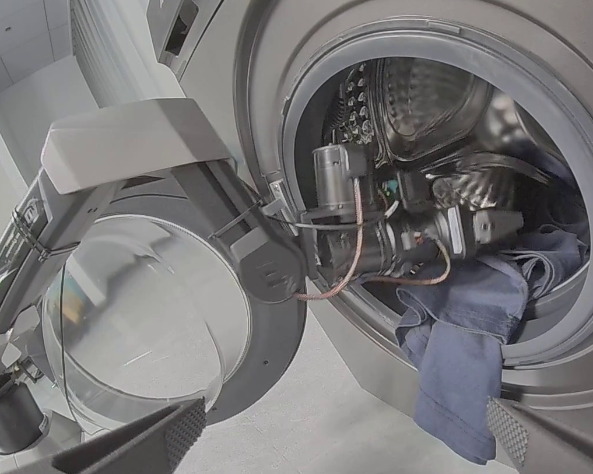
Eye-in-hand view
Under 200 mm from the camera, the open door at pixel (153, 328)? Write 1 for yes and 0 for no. 0
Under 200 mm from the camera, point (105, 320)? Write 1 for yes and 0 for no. 0
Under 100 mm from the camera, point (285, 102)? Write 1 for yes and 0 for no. 0
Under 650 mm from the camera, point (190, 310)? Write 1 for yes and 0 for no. 1
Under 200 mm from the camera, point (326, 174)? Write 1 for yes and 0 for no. 0
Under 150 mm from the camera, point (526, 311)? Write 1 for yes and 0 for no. 0
